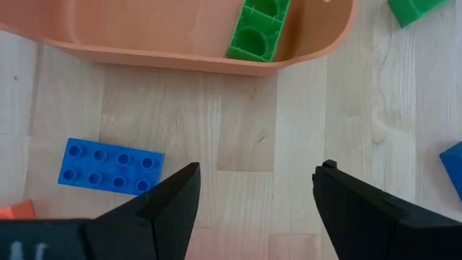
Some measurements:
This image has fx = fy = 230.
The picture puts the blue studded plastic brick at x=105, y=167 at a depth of 0.157 m.
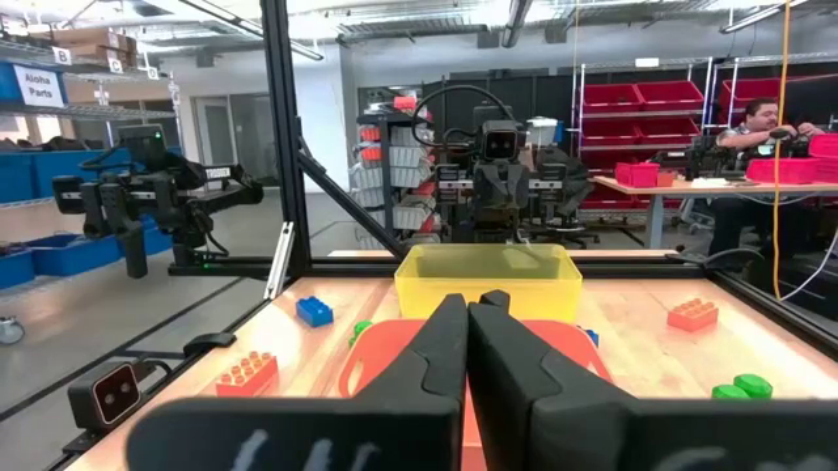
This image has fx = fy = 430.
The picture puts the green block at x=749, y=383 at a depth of 0.360 m.
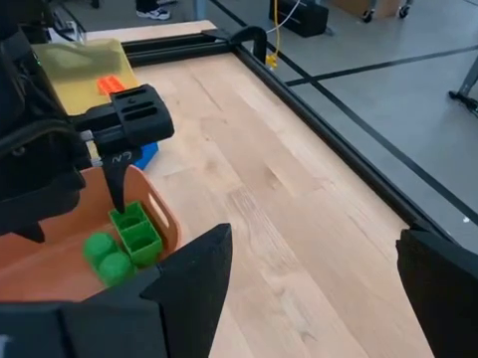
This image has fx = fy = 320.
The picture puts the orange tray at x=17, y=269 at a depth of 0.316 m.
